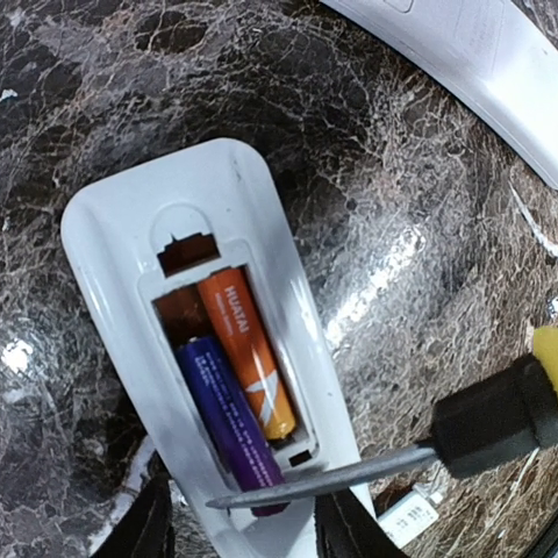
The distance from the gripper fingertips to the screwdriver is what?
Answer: 3.0 inches
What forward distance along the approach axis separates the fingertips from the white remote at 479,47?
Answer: 2.2 inches
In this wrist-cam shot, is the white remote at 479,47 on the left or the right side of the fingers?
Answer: Right
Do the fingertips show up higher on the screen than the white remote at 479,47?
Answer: No
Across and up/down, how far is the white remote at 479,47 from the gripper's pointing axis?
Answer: Right by 3.0 inches and up by 4.6 inches
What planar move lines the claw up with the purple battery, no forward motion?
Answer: Left by 0.2 inches and up by 1.0 inches
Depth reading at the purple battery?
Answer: 3.2 inches
